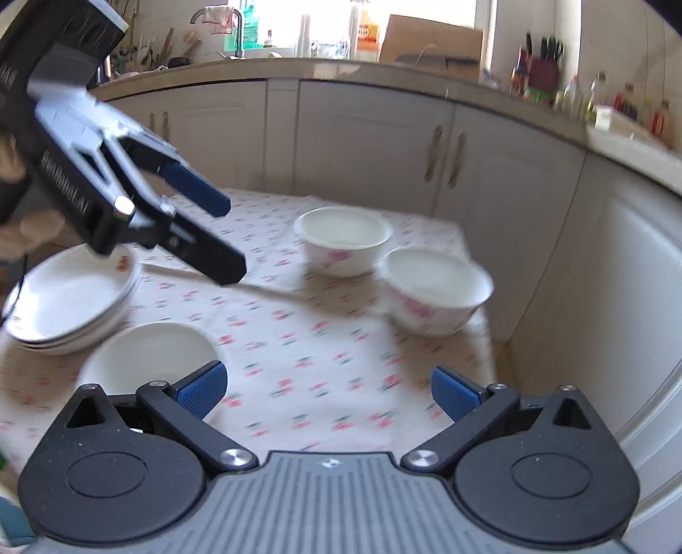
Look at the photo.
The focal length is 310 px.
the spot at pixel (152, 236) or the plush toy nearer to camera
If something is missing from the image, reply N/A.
N/A
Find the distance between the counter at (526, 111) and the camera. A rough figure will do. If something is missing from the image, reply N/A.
53 centimeters.
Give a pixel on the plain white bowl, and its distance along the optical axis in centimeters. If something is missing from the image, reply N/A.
(147, 362), 23 centimeters
